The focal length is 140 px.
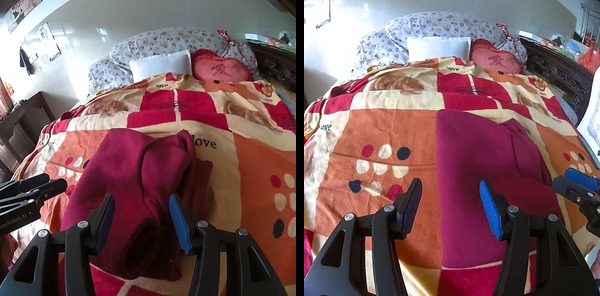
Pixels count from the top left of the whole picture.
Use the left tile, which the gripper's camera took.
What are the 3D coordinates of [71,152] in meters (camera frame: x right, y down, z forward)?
(-0.239, 0.010, 0.393)

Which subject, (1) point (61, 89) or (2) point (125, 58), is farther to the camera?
(1) point (61, 89)

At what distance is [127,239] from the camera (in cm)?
11.2

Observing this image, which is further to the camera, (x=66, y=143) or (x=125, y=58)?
(x=125, y=58)

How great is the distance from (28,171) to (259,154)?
68.5 cm

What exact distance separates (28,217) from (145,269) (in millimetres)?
126

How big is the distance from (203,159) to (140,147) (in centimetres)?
11.9

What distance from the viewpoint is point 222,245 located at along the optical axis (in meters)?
0.056

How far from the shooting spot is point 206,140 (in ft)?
0.904

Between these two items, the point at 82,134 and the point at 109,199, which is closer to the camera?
the point at 109,199

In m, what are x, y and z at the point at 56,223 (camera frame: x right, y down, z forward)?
(-0.191, 0.156, 0.217)

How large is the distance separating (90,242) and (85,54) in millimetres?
1567

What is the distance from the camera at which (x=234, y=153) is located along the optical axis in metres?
0.256

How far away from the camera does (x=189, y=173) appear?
190 mm

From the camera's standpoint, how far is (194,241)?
0.198ft

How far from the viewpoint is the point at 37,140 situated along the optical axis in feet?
6.322

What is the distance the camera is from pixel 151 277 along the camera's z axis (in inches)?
4.47

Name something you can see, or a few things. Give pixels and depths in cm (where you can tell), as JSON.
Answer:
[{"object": "garment", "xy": [139, 173], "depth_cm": 19.8}, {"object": "dark side table", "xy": [20, 123]}]
